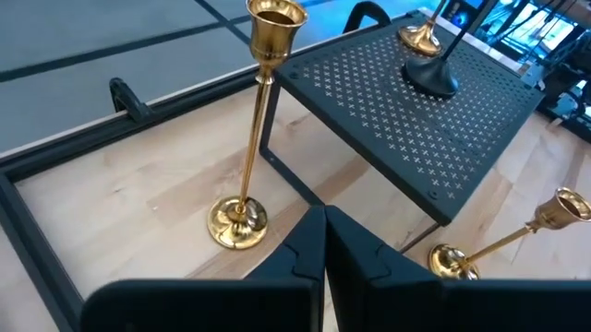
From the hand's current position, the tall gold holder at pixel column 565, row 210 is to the right.
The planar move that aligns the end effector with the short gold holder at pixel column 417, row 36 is 157 mm to the right and 89 mm up.
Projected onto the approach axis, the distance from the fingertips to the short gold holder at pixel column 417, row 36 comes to 359 mm.
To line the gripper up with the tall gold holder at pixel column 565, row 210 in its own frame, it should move 219 mm to the right and 65 mm down.
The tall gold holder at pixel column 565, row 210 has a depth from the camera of 254 mm.
